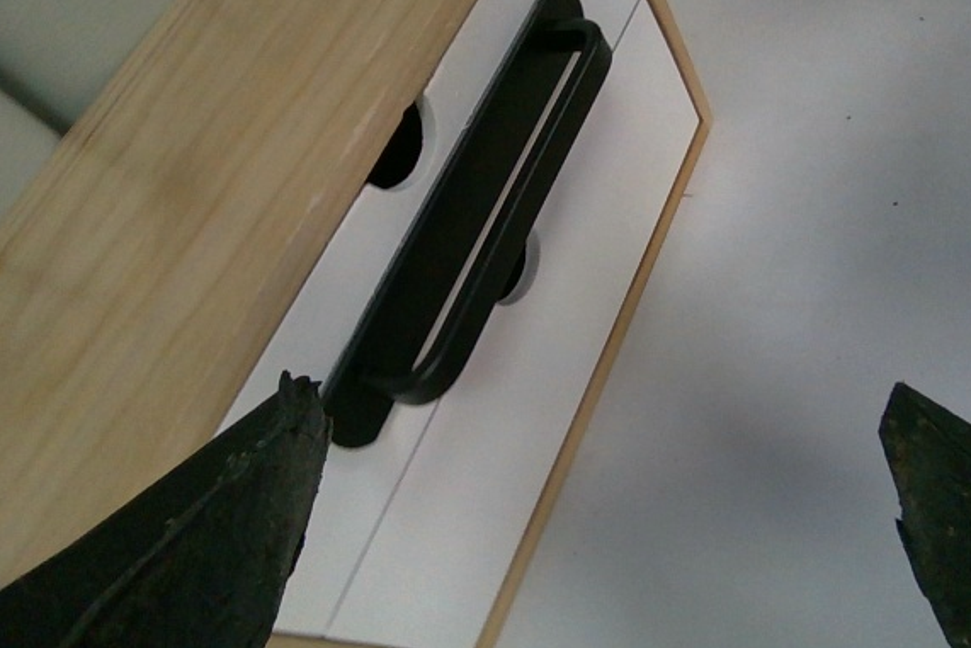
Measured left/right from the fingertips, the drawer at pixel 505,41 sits 1.9 cm to the left.
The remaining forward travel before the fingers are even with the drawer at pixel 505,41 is 19.6 cm.
